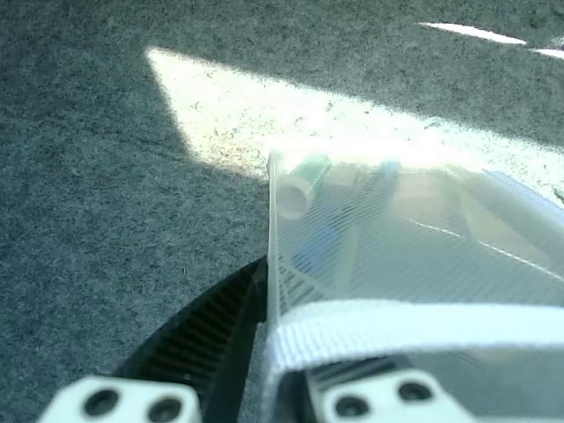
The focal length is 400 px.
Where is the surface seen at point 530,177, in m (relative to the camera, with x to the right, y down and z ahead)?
(0.171, -0.023, 0.275)

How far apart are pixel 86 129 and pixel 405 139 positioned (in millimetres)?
223

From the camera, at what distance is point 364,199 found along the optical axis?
262 millimetres

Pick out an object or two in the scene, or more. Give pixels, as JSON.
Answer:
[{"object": "clear pouch", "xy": [397, 239]}]

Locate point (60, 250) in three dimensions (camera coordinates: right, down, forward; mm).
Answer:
(-150, 27, 269)

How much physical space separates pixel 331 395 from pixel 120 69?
0.920 ft

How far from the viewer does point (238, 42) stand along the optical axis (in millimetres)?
288

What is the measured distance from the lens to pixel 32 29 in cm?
29.0

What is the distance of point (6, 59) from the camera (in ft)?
0.940

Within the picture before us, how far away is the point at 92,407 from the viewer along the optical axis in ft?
0.235

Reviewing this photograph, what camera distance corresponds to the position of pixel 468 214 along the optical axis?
10.13 inches

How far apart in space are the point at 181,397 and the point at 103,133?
0.814 feet

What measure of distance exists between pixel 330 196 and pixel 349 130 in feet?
0.171

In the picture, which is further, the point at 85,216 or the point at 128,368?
the point at 85,216

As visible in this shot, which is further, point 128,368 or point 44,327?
point 44,327

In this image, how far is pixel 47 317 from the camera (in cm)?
26.4

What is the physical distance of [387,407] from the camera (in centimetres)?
7.0

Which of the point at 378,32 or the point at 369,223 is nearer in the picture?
the point at 369,223
